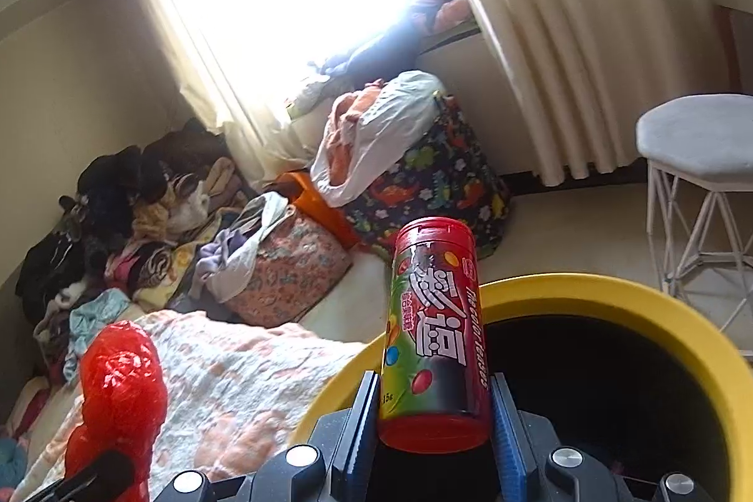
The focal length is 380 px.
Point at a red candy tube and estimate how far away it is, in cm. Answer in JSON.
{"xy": [433, 334], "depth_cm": 11.8}
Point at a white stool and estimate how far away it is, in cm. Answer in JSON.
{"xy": [731, 179], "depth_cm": 38.5}
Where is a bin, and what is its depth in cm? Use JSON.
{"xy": [743, 379], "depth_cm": 13.4}
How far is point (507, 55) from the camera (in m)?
0.917
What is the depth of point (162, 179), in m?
1.397
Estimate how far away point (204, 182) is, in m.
1.560
